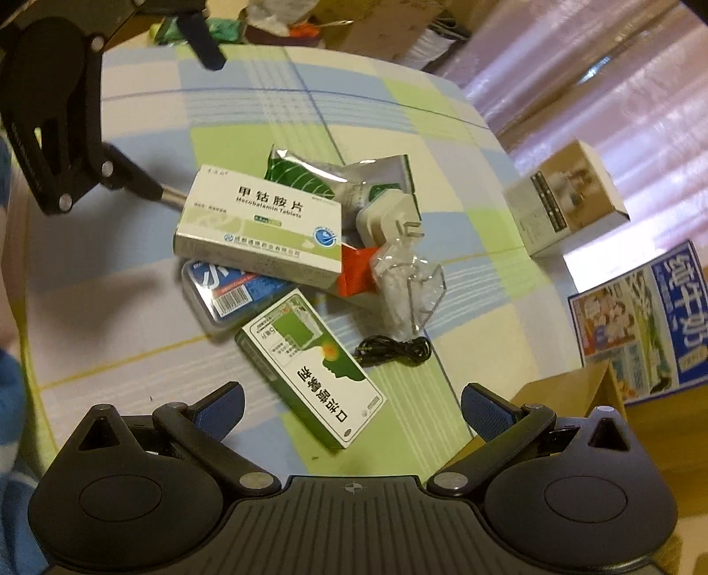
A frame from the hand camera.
<question>Tell me which of the spot at (541, 200) and the spot at (514, 392) sits nearer to the lens.</question>
<answer>spot at (514, 392)</answer>
<question>Is the spot at (429, 47) farther from the camera than the spot at (384, 29), or is it the other way around?</question>
<answer>spot at (429, 47)</answer>
<question>Along the viewing direction, how far away is the spot at (622, 377) (cm)? Just the number.</question>
<answer>41.3</answer>
<question>Looking at this photo, is the spot at (554, 427) or the spot at (250, 436) farther from where the picture was taken?</question>
<answer>spot at (250, 436)</answer>
